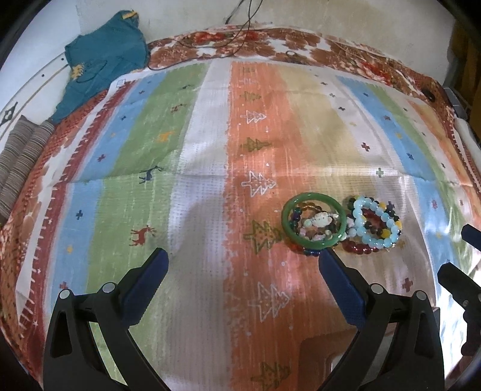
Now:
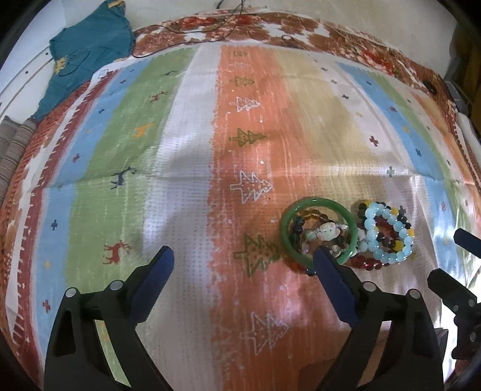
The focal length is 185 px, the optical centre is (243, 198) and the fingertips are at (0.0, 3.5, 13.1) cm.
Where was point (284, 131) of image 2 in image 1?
[286, 140]
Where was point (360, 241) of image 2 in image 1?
[349, 227]
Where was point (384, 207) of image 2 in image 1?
[371, 201]
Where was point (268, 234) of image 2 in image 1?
[272, 220]
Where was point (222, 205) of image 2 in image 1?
[234, 197]
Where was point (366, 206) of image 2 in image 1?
[355, 199]
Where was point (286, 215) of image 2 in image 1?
[287, 207]
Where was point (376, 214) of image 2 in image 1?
[363, 206]
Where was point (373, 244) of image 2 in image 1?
[361, 230]
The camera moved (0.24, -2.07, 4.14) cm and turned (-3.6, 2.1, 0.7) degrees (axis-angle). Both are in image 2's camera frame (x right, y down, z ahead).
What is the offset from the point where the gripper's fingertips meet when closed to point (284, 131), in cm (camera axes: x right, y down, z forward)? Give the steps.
Match in image 1: (286, 140)
Lens distortion: small
Without the rotation = (286, 140) rotated by (3.6, -2.1, -0.7) degrees = (279, 127)
Parallax in x = 279 − 284 = -5 px, too small to triangulate
Estimated depth ≈ 21.6 cm
Right of the camera ≈ 5.0 cm
Down from the camera ≈ -8.3 cm
Offset = (right, down, depth) − fingertips = (5.0, -8.3, 21.6) − (0.0, 3.5, 13.1) = (5.0, -11.8, 8.5) cm
Would the fingertips close on that exact spot? no
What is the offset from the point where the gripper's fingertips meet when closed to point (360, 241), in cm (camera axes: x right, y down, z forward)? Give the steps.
Match in image 1: (349, 227)
Lens distortion: too large to triangulate
Estimated depth ≈ 14.8 cm
Right of the camera ≈ 11.1 cm
Down from the camera ≈ 4.1 cm
Offset = (right, down, depth) − fingertips = (11.1, 4.1, 14.8) − (0.0, 3.5, 13.1) = (11.1, 0.6, 1.7) cm
Would the fingertips close on that exact spot? no
